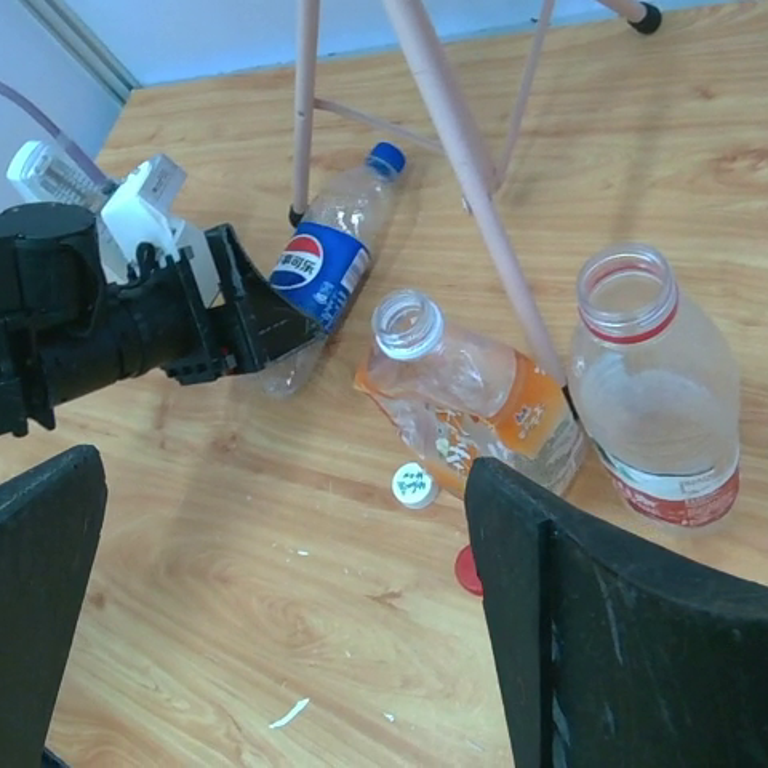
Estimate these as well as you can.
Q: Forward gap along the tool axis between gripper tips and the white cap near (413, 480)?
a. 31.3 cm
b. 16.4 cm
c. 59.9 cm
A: b
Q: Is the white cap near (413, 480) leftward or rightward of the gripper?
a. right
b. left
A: a
